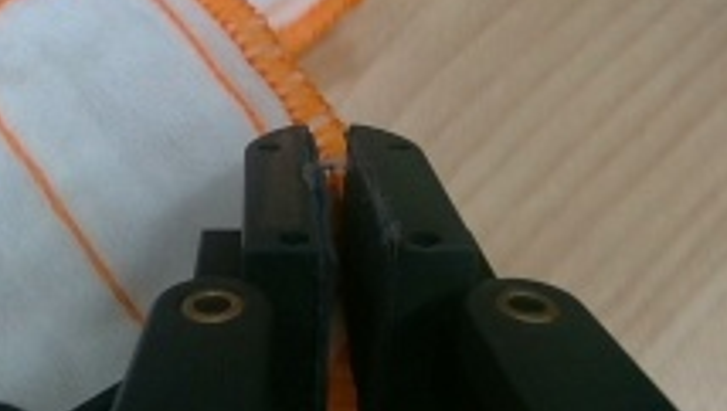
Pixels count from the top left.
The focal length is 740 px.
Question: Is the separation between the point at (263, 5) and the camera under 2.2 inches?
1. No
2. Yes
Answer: 1

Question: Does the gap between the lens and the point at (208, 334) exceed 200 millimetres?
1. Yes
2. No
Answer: 2

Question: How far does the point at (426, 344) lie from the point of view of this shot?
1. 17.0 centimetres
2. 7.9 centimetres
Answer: 2

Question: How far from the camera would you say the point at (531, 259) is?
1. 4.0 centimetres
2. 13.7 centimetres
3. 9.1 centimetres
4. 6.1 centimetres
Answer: 2

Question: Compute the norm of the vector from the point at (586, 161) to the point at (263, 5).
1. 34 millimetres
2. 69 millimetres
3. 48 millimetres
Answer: 2

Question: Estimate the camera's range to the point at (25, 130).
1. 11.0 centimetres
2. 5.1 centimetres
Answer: 1

